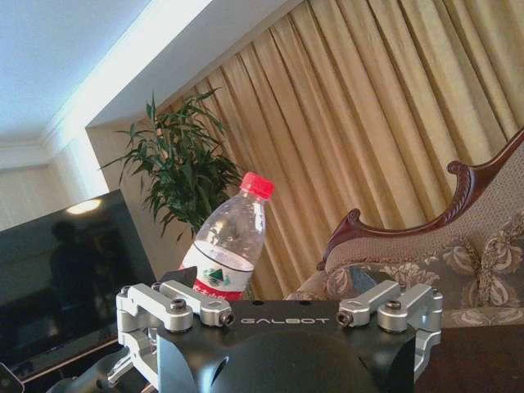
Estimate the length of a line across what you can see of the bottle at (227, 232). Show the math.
Actual size ≈ 6.3 cm
Endpoints: (203, 223), (263, 246)
Size in pixels = sqrt((263 - 203)^2 + (246 - 223)^2) = 64 px
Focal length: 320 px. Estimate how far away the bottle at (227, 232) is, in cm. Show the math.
Distance = focal length * actual size / size in pixels = 320 * 6.3 / 64 = 31.5 cm
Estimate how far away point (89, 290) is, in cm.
235.5
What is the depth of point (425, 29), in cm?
189.2
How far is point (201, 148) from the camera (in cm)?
231.7
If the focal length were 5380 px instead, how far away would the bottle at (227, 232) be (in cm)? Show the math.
Distance = focal length * actual size / size in pixels = 5380 * 6.3 / 64 = 529.6 cm
